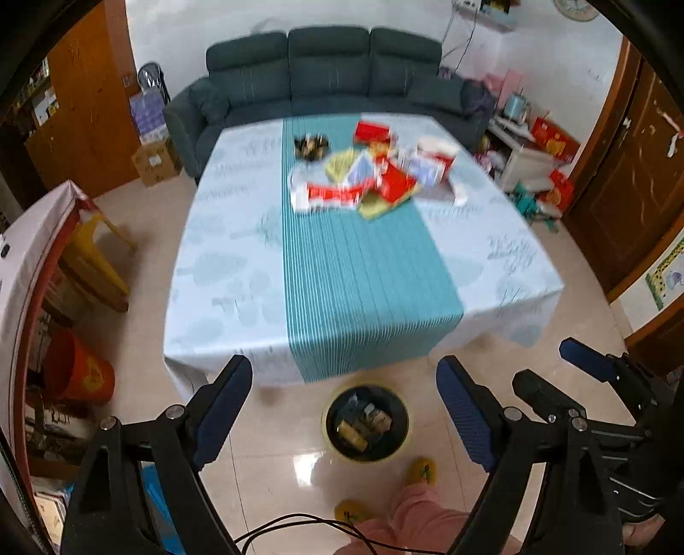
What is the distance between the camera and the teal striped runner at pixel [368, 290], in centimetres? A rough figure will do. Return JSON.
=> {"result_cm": 33}
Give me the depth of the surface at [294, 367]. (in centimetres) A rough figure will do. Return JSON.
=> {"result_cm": 35}
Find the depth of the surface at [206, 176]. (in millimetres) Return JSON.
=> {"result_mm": 471}
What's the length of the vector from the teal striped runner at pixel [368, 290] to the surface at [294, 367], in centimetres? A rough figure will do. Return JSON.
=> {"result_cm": 15}
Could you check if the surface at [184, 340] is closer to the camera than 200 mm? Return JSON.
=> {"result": false}
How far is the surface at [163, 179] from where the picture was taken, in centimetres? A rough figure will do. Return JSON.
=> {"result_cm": 153}
